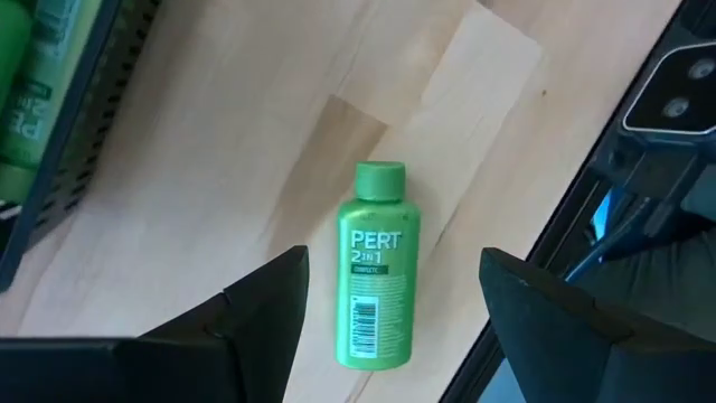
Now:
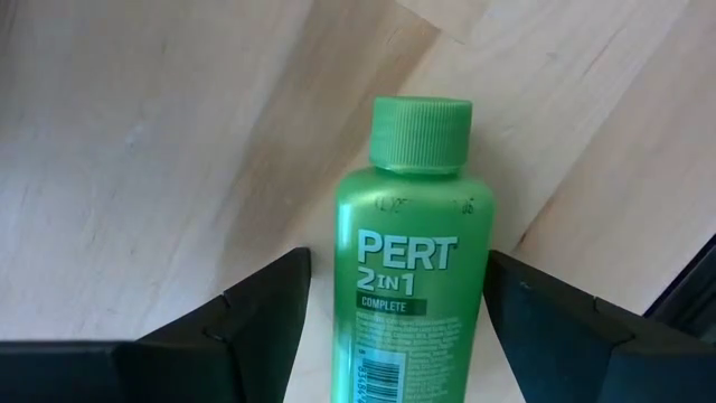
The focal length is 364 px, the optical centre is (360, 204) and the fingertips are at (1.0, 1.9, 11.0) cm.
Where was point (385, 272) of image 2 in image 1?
[366, 251]
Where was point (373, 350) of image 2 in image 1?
[360, 297]
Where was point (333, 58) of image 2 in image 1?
[332, 142]
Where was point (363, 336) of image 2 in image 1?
[354, 289]
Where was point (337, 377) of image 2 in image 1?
[339, 316]
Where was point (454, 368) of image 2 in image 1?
[405, 305]
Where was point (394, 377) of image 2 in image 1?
[373, 312]
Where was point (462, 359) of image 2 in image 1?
[410, 299]
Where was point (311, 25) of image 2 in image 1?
[320, 127]
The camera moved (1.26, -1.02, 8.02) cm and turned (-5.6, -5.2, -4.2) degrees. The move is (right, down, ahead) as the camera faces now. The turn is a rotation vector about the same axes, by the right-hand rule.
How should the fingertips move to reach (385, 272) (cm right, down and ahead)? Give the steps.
Match in image 1: (366, 251)
Lens distortion: small
Without the rotation = (366, 251) rotated by (5.6, 5.2, 4.2) degrees = (397, 217)
Disparity in y = 217 - 272 = -55 px
Pixels from centre = 217 - 204 = 13 px
Depth = (focal length * move down - pixels from centre * move ahead) / disparity = (364 * (-1.02) - 13 * 8.02) / (-55) = (-371.28 - 104.26) / (-55) = -475.54 / (-55) = 8.6 cm
Right of the camera = (x - centre x) * depth / focal length = (385 - 360) * 8.6 / 364 = 0.6 cm
Down from the camera = (y - centre y) * depth / focal length = (272 - 204) * 8.6 / 364 = 1.6 cm
From the fingertips = (right, down, depth) - fingertips = (0.6, 1.6, 8.6) - (1.0, 1.9, 11.0) = (-0.4, -0.3, -2.4) cm
Would the fingertips close on that exact spot? maybe
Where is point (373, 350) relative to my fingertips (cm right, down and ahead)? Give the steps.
Match in image 1: (360, 297)
Lens distortion: small
Without the rotation = (360, 297) rotated by (5.6, 5.2, 4.2) degrees = (387, 261)
Disparity in y = 261 - 350 = -89 px
Pixels from centre = 261 - 204 = 57 px
Depth = (focal length * move down - pixels from centre * move ahead) / disparity = (364 * (-1.02) - 57 * 8.02) / (-89) = (-371.28 - 457.14) / (-89) = -828.42 / (-89) = 9.3 cm
Right of the camera = (x - centre x) * depth / focal length = (373 - 360) * 9.3 / 364 = 0.3 cm
Down from the camera = (y - centre y) * depth / focal length = (350 - 204) * 9.3 / 364 = 3.7 cm
From the fingertips = (right, down, depth) - fingertips = (0.3, 3.7, 9.3) - (1.0, 1.9, 11.0) = (-0.7, 1.8, -1.7) cm
Would the fingertips close on that exact spot? maybe
